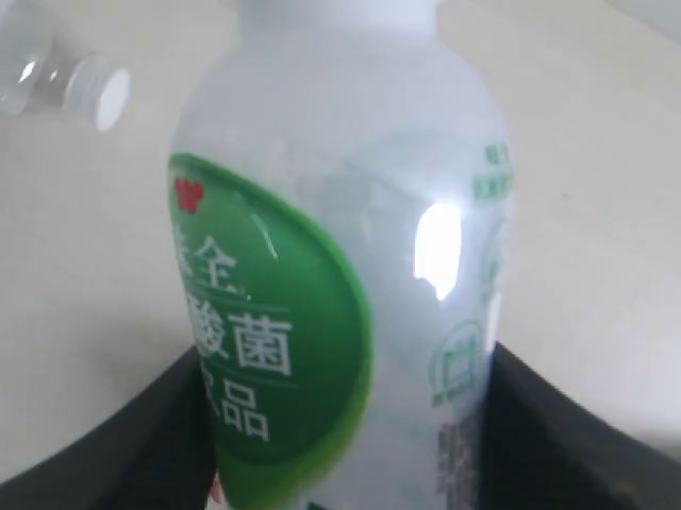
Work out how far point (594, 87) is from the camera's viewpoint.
377 mm

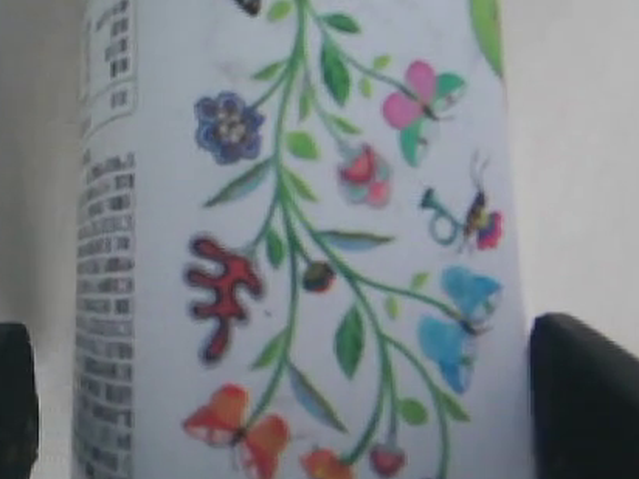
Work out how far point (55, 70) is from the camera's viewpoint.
143 mm

